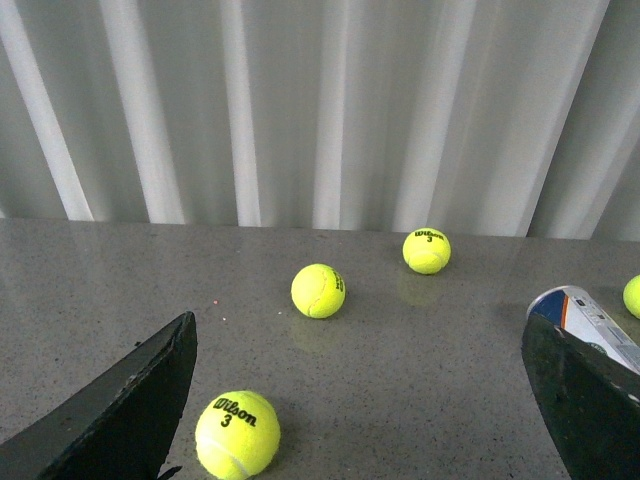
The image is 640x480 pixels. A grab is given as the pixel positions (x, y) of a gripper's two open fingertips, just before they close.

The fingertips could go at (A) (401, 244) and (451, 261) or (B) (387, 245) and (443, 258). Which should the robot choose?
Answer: A

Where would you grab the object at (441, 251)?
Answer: [[401, 251], [453, 254]]

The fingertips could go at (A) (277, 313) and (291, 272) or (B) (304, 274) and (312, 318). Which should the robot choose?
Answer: B

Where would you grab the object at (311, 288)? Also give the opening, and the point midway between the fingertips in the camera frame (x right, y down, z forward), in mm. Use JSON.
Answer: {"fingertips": [[285, 292], [350, 294]], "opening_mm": 82, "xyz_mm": [-1, 59, 502]}

